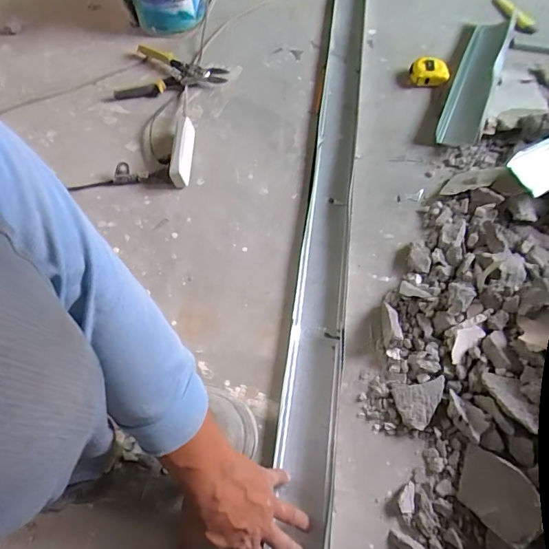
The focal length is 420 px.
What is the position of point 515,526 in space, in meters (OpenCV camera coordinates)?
(0.255, 0.267, 0.441)

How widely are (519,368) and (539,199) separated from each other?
311 millimetres

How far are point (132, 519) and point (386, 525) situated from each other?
303mm

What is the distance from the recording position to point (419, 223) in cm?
72.3

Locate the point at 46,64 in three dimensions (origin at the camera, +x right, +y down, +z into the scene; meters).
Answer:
(-0.513, -0.472, 0.937)

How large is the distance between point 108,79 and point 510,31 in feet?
3.116

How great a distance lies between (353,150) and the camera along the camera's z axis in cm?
80.8

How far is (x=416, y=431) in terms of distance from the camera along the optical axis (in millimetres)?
544

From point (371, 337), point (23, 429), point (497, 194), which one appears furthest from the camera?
point (497, 194)

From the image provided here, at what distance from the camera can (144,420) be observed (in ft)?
1.111

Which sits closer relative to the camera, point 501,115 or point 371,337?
point 371,337

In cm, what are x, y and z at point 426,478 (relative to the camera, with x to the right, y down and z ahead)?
(18.9, 25.4, 51.8)

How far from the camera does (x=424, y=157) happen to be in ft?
2.626

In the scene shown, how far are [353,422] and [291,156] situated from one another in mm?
497

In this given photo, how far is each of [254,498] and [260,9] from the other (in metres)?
1.126

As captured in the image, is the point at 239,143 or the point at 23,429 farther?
the point at 239,143

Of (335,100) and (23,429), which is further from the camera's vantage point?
(335,100)

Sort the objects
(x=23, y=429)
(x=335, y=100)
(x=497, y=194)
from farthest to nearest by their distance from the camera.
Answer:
(x=335, y=100)
(x=497, y=194)
(x=23, y=429)

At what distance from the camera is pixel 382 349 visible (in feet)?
1.968

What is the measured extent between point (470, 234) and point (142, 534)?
2.072ft

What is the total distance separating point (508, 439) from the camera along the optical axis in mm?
517

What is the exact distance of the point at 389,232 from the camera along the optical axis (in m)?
0.711

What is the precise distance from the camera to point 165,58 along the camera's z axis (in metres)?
0.935
